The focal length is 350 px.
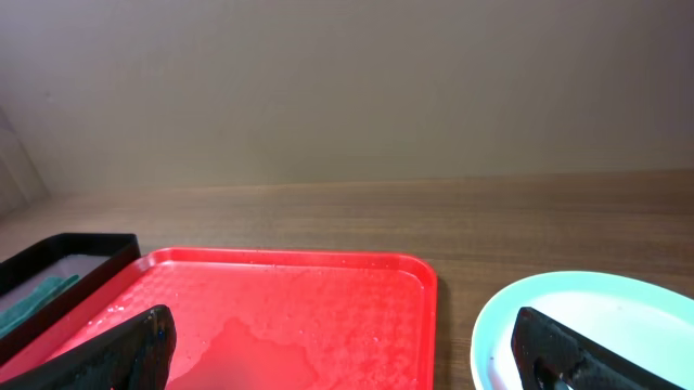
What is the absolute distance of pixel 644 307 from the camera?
0.283m

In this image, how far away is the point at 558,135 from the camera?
0.533 m

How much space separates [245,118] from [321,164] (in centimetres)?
16.6

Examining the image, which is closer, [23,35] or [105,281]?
[105,281]

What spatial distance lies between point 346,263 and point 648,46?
0.485 meters

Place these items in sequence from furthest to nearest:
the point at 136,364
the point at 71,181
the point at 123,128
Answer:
the point at 71,181
the point at 123,128
the point at 136,364

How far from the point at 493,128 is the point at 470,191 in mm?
106

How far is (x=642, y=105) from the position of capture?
48.8 centimetres

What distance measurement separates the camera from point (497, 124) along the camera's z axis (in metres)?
0.549

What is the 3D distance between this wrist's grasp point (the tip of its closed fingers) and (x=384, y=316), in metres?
0.262

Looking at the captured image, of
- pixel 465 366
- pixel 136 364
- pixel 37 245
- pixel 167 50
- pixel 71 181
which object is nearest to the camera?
pixel 136 364

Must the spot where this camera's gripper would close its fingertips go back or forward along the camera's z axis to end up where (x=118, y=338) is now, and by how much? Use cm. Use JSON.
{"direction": "back", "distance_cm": 2.2}

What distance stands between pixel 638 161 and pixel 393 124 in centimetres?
37.1

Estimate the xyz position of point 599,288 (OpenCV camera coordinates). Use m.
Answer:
(0.220, 0.082, 0.300)

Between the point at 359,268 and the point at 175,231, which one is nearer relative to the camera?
the point at 359,268

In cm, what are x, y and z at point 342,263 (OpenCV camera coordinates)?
(-0.2, 8.4, 42.1)

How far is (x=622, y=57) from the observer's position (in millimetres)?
469

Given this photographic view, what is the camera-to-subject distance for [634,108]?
492 mm

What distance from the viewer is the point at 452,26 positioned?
1.651ft

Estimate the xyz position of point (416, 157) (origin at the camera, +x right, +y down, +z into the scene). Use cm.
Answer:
(12.6, -6.2, 60.8)

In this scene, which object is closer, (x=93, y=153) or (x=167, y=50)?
(x=167, y=50)

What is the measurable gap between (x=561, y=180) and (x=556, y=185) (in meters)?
0.020

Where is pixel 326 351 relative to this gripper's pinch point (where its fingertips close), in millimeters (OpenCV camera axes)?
(-15, 107, 219)

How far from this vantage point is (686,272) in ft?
1.095

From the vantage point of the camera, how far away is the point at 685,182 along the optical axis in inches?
18.75

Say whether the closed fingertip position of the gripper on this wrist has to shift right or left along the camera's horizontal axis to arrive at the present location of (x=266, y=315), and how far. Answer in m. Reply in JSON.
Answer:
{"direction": "left", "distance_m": 0.081}

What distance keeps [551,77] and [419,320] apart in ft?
1.321
